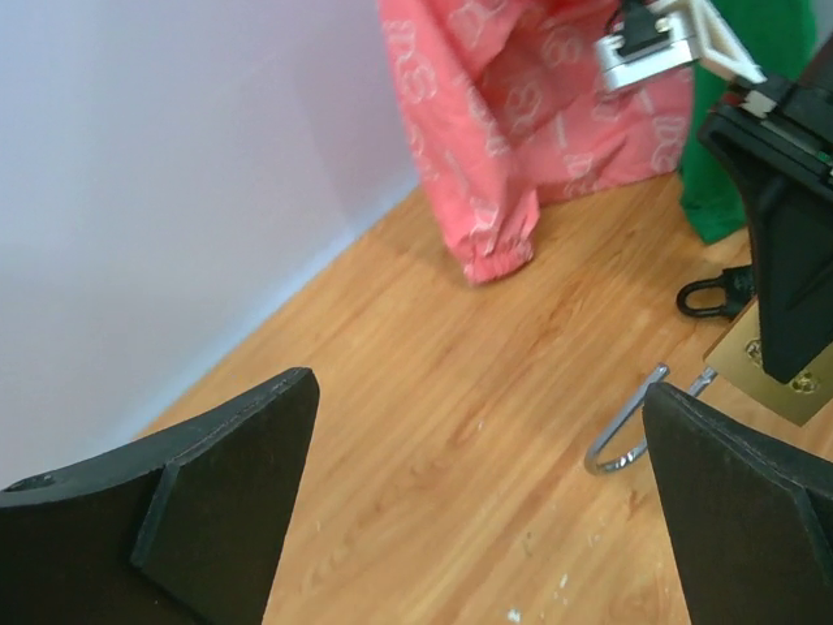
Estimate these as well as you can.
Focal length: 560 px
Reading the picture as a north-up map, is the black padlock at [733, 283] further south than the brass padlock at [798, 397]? no
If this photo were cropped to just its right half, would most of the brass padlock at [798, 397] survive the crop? yes
